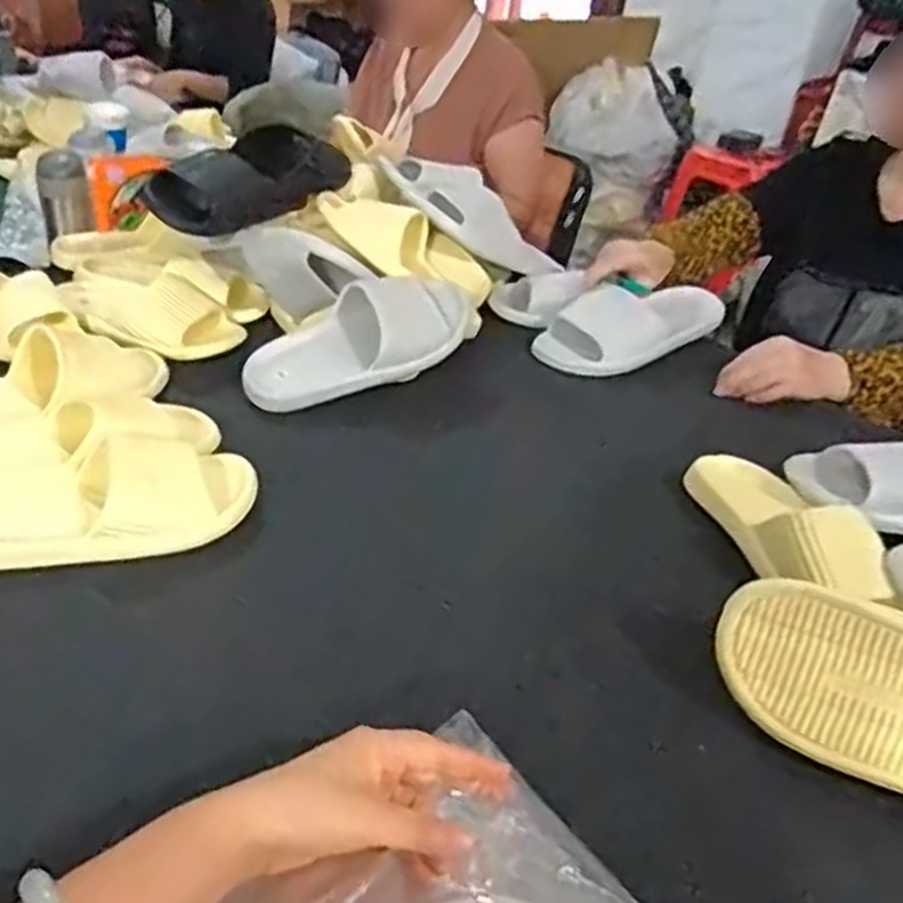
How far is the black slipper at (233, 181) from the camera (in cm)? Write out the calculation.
Edge pixels: (158, 219), (337, 147)
True size across the view ~ 24.0 cm
Size in pixels = sqrt((337 - 158)**2 + (219 - 147)**2) = 193 px
Focal length ~ 860 px
Distance from the camera = focal length * true size / size in pixels = 860 * 24.0 / 193 = 106.9 cm
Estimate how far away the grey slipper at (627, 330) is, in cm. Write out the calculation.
Edge pixels: (544, 363), (702, 288)
True size across the view ~ 20.8 cm
Size in pixels = sqrt((702 - 544)**2 + (363 - 288)**2) = 175 px
Distance from the camera = focal length * true size / size in pixels = 860 * 20.8 / 175 = 102.2 cm
